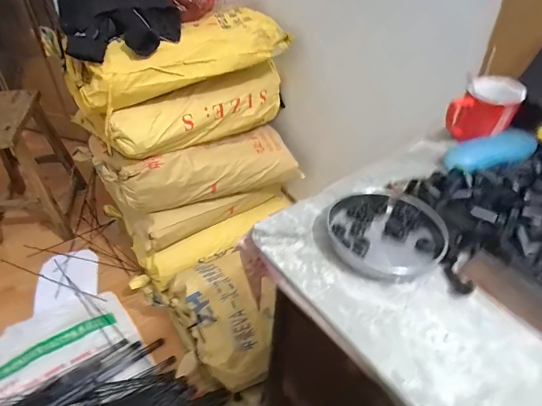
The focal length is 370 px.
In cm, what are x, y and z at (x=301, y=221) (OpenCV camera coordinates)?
(4.0, 2.6, 53.5)

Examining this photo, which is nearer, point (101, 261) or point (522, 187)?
point (522, 187)

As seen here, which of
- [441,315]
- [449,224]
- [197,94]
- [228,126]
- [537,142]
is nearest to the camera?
[441,315]

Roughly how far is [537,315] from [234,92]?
0.966 metres

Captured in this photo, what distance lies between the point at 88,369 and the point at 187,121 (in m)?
0.852

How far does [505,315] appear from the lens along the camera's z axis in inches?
17.38

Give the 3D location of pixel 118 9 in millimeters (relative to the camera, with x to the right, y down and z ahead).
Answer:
(-411, -520, 959)

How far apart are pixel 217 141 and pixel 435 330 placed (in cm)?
94.6

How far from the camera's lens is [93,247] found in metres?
1.544

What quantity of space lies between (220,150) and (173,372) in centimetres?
70.1

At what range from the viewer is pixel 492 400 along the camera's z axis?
37.6 centimetres

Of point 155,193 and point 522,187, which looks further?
point 155,193

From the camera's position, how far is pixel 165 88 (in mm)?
1026

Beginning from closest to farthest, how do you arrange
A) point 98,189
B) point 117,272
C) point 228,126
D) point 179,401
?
1. point 179,401
2. point 228,126
3. point 117,272
4. point 98,189

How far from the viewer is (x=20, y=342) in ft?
4.032

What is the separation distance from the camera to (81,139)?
2.223 meters

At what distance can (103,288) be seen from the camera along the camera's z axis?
138.3 cm

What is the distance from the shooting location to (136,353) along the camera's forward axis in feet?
3.870

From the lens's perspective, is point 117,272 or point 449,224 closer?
point 449,224

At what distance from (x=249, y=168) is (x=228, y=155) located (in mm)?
90

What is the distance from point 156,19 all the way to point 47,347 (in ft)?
3.654

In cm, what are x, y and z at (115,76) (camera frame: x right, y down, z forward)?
(-40.7, -33.3, 93.1)

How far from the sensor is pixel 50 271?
1.421m
